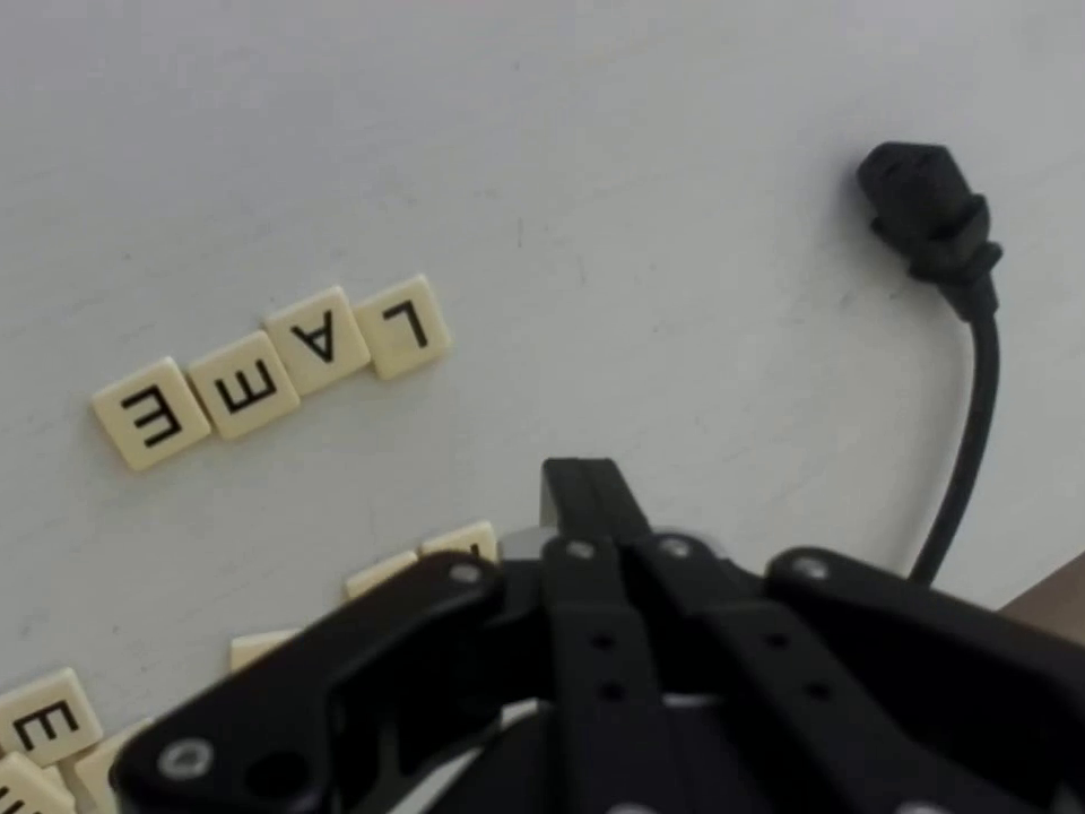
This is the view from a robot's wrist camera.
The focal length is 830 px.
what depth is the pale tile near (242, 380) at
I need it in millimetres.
179 millimetres
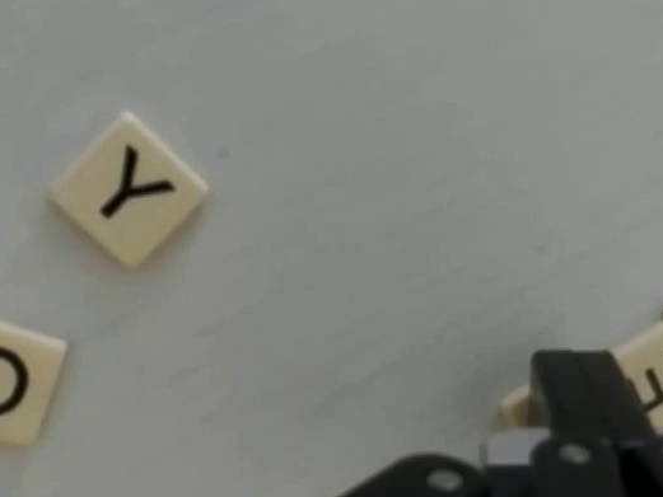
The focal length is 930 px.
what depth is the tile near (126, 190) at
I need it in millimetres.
151 millimetres
